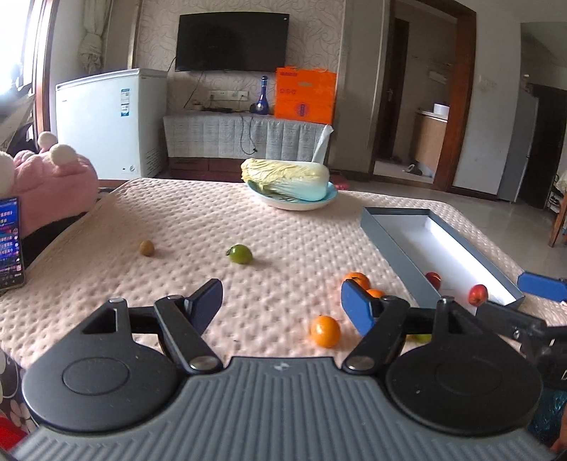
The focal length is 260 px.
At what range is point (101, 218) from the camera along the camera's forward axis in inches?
17.03

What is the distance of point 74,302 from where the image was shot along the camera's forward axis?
246 millimetres

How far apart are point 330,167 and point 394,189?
66.1cm

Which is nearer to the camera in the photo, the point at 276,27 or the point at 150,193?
the point at 150,193

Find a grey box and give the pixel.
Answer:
(397,245)

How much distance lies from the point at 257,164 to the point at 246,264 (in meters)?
0.277

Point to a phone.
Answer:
[11, 241]

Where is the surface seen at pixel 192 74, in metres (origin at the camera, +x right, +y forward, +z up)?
(-0.762, 1.902, 1.250)

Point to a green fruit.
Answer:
(241, 254)

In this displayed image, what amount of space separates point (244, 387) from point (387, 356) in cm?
3.8

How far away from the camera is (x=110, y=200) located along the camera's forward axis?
1.634 feet

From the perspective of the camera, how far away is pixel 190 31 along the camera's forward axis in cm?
165.5

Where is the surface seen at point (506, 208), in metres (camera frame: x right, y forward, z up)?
(2.734, 2.376, 0.172)

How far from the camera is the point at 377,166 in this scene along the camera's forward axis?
2.901 meters

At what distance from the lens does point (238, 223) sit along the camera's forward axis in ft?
1.570

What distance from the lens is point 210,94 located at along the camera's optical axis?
2.000m

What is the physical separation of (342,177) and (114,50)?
242.5 centimetres

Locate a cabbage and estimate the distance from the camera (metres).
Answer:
(287, 177), 0.552 metres

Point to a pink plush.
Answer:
(53, 184)

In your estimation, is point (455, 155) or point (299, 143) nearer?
point (299, 143)

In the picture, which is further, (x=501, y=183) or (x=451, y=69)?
(x=451, y=69)

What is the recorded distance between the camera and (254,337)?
260 mm
